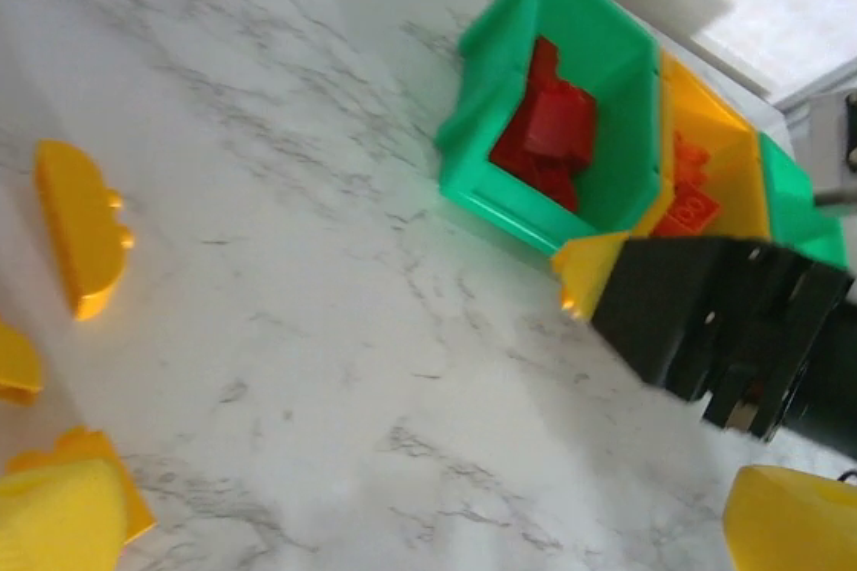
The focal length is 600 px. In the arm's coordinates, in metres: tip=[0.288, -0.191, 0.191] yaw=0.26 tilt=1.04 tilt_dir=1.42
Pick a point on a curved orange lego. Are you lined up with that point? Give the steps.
Curved orange lego: at (92, 244)
Where the gripper would land if it went straight down: (164, 525)
Gap right in the picture ≈ -0.049 m
Gap up in the picture ≈ 0.096 m
Picture right, in the arm's axes = (cos(yaw), sin(yaw)) = (cos(0.26), sin(0.26)) = (0.966, 0.257)
Picture up, in the arm's axes = (-sin(yaw), cos(yaw)) = (-0.257, 0.966)
Move = gap right · picture right + gap up · picture up = -0.049 · (0.966, 0.257) + 0.096 · (-0.257, 0.966) = (-0.072, 0.080) m
New position = tip + move = (0.288, -0.191) + (-0.072, 0.080) = (0.216, -0.111) m
Distance to move = √((-0.072)² + 0.080²) = 0.108 m
Lined up (within 0.02 m)? 0.108 ≥ 0.02, so no
